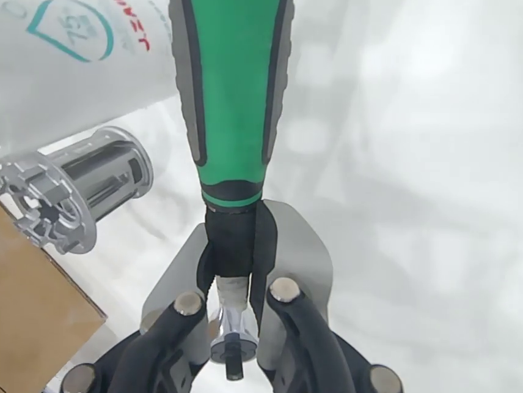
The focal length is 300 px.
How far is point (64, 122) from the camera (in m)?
0.076
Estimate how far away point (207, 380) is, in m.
0.298
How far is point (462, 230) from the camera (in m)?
0.120
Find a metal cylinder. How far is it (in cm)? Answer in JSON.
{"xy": [62, 191], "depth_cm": 12.4}
